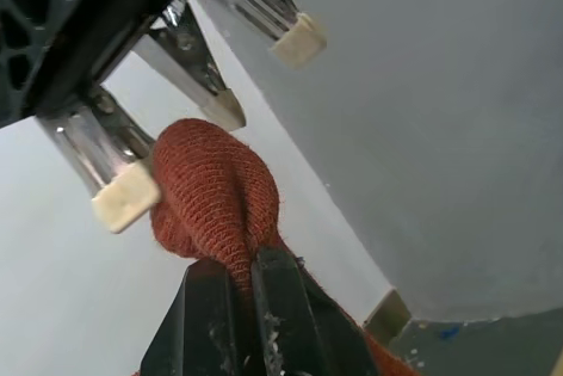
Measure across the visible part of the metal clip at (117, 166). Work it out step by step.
Physical span: about 3.0 cm
Edge pixels: (79, 103), (145, 211)
Span in the image = sqrt((145 - 79)^2 + (211 - 103)^2) = 127 px
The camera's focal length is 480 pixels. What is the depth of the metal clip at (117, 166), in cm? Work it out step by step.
Depth = focal length * physical span / span in the image = 480 * 3.0 / 127 = 11.3 cm
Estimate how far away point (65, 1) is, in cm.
8.2
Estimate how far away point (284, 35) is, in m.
0.167
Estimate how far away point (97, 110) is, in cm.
11.6
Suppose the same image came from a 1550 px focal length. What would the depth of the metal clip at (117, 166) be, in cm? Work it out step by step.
Depth = focal length * physical span / span in the image = 1550 * 3.0 / 127 = 36.6 cm
